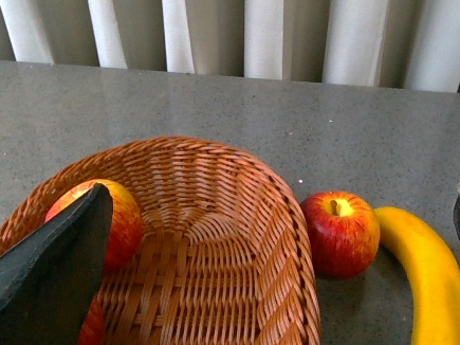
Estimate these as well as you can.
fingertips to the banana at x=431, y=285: 28.5 cm
